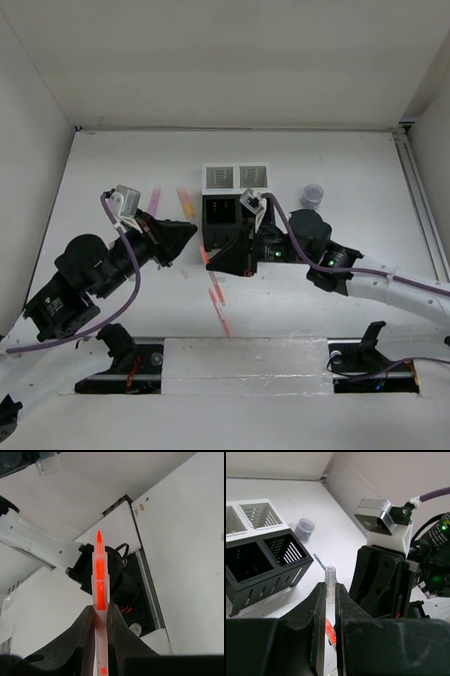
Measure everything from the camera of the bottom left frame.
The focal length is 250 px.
Input: Tell me the distance from the viewpoint to the orange pen at (99, 574). Measure in centimetres.
Output: About 13.2 cm from the camera.
Input: Pick the farther one: the spot at pixel (140, 564) or the spot at pixel (18, 559).
Output: I'd go with the spot at pixel (18, 559).
Input: Nearer to camera: the spot at pixel (47, 650), or the spot at pixel (51, 541)?
Output: That would be the spot at pixel (47, 650).
Input: Tell me the depth offset from the spot at pixel (222, 637) to the spot at pixel (126, 493). Measure in centimetres.
Output: by 35.4 cm
Input: what's the real distance the spot at pixel (140, 564) to the orange pen at (99, 574)
Measure in centimetres.
Output: 40.7 cm
Input: Give me the range from the camera to the spot at pixel (44, 652). Measure in centimetres.
Output: 7.8 cm.
